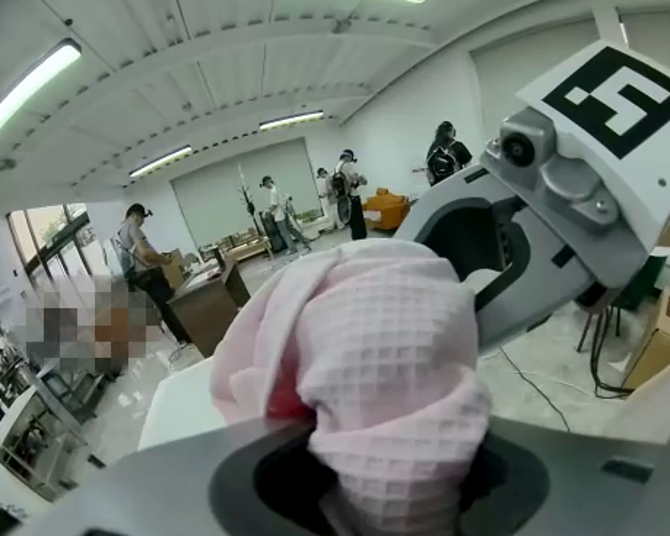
Input: Looking at this photo, what's the depth of point (x=542, y=384) in m?
Output: 0.77
Input: How far does point (x=375, y=95) lie from the point of view of this shot in m?
Output: 3.88
Input: Measured from the camera, is point (x=429, y=100) farther than point (x=212, y=339)?
Output: Yep.
Input: Could you check which is nearer to the camera, point (x=405, y=117) or point (x=219, y=323)?
Output: point (x=219, y=323)
Input: what is distance of point (x=441, y=152) to the camera
(Unit: m)
Output: 1.65
Input: Using depth, how far is point (x=375, y=95) from point (x=219, y=323) in m?
Output: 4.78
